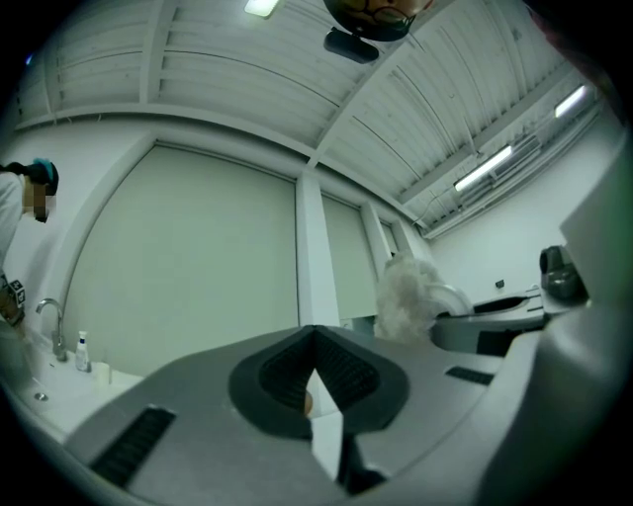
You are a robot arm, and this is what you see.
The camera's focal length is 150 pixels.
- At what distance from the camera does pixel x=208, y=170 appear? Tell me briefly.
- The depth of pixel x=208, y=170 is 100.6 centimetres.
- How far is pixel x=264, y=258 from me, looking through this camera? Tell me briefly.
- The depth at pixel x=264, y=258 is 102.3 centimetres.
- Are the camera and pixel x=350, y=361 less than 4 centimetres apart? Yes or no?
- No.
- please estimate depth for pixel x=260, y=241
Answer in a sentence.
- Seen from the camera, pixel x=260, y=241 lies at a depth of 105.4 centimetres.
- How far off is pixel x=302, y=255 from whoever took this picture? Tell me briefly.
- The z-distance from the camera to pixel x=302, y=255 is 113.0 centimetres.
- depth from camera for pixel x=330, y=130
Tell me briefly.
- Along the camera's viewing axis, pixel x=330, y=130 is 119.0 centimetres out.
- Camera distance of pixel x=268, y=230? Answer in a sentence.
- From where the picture was taken, pixel x=268, y=230 is about 112.9 centimetres away.
